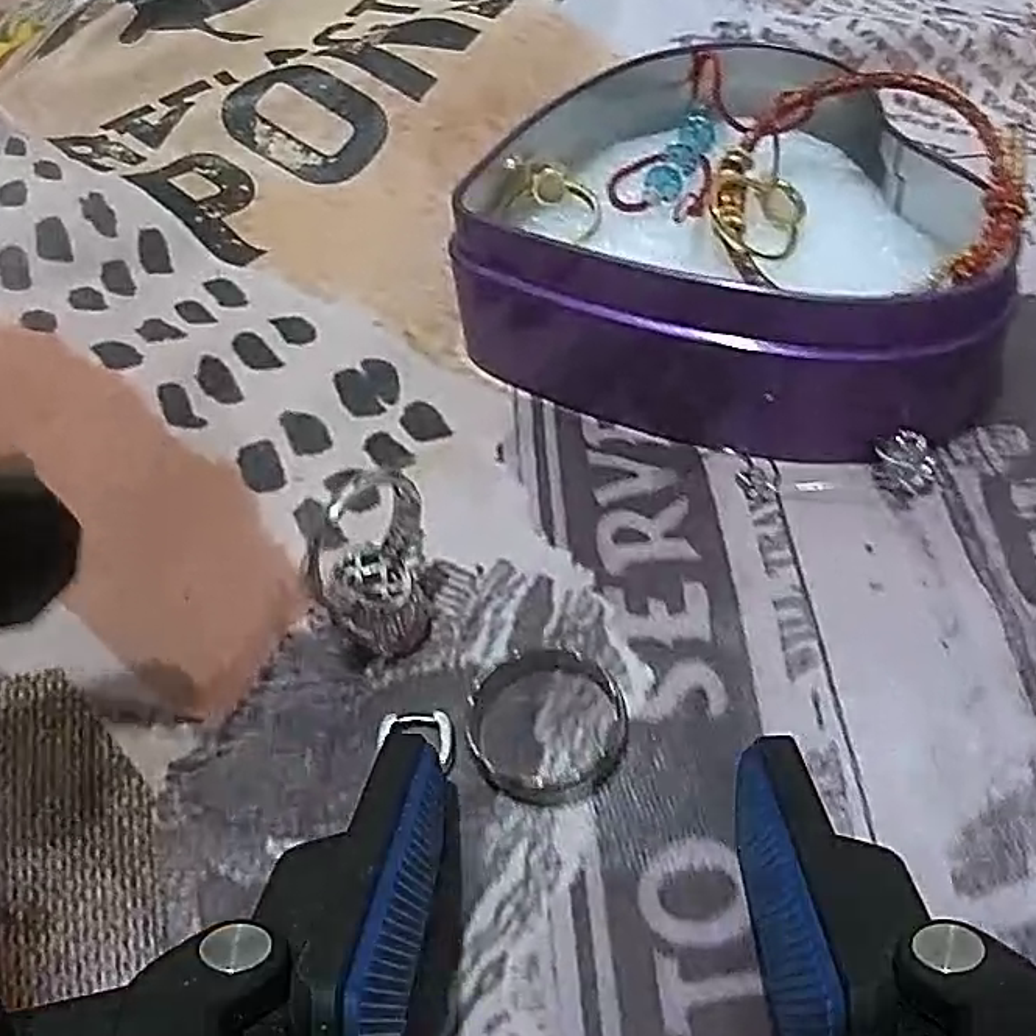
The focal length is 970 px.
Q1. Would you say the jewelry at pixel column 542, row 790 or the purple heart-shaped box is farther from the camera?
A1. the purple heart-shaped box

Q2. To grasp the jewelry at pixel column 542, row 790, what opening width is needed?
A2. about 0.023 meters

Q3. What's the as-the-crow-flies distance from the jewelry at pixel column 542, row 790 to the purple heart-shaped box at pixel column 664, row 354?
A3. about 0.073 meters

